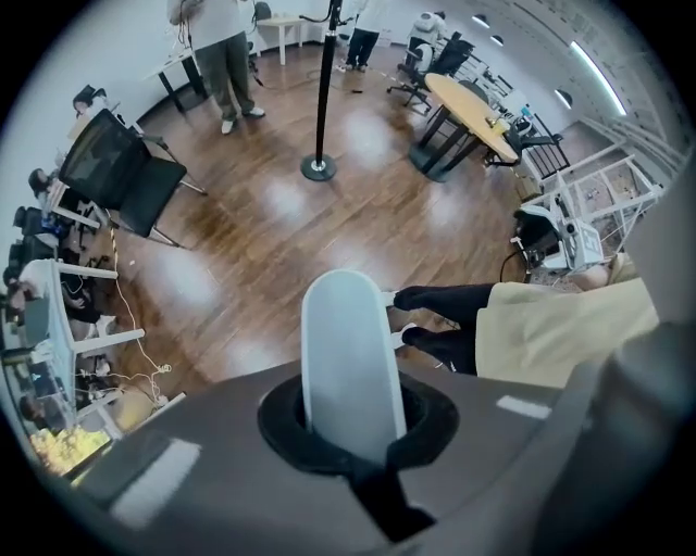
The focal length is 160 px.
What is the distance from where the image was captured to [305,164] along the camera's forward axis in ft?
3.819

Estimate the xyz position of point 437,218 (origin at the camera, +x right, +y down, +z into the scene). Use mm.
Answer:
(816, -516, 1403)

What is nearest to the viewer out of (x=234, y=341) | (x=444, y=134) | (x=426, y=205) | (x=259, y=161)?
(x=234, y=341)

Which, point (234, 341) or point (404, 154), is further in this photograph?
point (404, 154)

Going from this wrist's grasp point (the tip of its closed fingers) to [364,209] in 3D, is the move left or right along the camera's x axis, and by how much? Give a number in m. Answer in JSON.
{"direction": "right", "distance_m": 0.102}

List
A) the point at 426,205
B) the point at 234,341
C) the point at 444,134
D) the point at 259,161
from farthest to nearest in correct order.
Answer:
1. the point at 444,134
2. the point at 426,205
3. the point at 259,161
4. the point at 234,341

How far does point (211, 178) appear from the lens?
39.91 inches

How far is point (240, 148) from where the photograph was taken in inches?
42.77

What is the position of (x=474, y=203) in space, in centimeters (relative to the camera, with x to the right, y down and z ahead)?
(144.3, -81.8, 156.9)

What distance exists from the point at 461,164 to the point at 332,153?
1638 mm

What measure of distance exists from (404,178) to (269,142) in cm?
127.6

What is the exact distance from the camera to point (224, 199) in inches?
40.56

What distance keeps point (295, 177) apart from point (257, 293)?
3.069 feet

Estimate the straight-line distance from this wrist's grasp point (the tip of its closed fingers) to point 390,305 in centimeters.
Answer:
110.6

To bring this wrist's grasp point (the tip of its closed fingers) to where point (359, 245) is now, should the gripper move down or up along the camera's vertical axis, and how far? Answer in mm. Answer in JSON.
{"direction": "up", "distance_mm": 259}

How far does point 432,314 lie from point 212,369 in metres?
1.800

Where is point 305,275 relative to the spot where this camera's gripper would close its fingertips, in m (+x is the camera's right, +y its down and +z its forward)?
(-0.325, -0.041, 0.999)

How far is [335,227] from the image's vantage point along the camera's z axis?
1.188 meters

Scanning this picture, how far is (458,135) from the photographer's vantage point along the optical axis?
918mm

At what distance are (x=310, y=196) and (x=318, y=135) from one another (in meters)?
0.440

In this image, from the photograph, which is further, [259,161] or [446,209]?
[446,209]

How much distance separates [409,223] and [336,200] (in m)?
0.637

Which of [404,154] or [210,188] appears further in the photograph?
[404,154]

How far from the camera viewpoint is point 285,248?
1.098m

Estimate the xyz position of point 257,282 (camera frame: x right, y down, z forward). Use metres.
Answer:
(-0.643, 0.065, 1.036)

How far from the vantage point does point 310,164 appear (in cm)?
117.3

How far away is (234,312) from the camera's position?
982mm
